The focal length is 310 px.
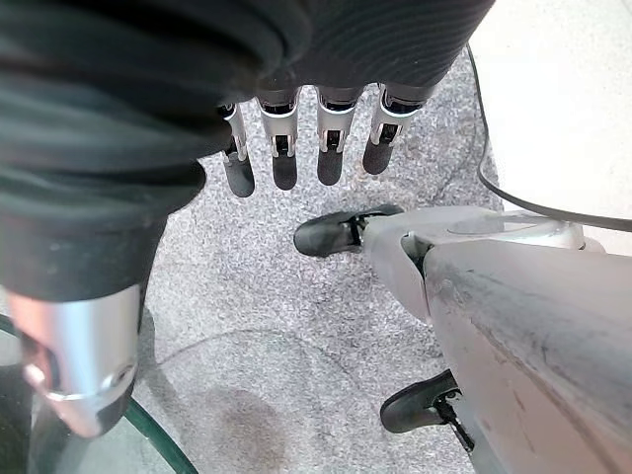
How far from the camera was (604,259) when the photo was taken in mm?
115

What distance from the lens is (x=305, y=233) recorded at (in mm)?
545

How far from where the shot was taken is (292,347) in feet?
1.973

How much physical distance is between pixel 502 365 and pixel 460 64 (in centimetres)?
59.0

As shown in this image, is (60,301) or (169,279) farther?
(169,279)

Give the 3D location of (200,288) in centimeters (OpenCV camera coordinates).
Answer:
(-19.2, 6.5, 59.6)

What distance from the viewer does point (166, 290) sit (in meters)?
0.599

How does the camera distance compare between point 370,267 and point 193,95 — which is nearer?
point 193,95

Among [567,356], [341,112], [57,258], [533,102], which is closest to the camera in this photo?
[57,258]

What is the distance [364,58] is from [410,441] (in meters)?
0.712

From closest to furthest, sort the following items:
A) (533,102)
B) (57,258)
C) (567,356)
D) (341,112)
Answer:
(57,258) → (567,356) → (341,112) → (533,102)

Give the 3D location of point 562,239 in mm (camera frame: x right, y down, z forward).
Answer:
(173, -11, 206)

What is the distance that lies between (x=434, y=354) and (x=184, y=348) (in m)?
0.482

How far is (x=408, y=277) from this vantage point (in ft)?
0.734

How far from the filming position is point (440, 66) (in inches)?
2.88

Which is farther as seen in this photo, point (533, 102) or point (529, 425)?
point (533, 102)

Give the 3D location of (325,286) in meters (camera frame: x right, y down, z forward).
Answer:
(0.046, 0.060, 0.584)

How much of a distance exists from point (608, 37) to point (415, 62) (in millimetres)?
750

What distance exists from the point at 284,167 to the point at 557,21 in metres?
0.667

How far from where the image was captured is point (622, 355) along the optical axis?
0.227 feet

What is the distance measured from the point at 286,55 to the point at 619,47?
2.552 ft

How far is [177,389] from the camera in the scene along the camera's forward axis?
62.5cm

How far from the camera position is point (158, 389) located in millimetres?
628
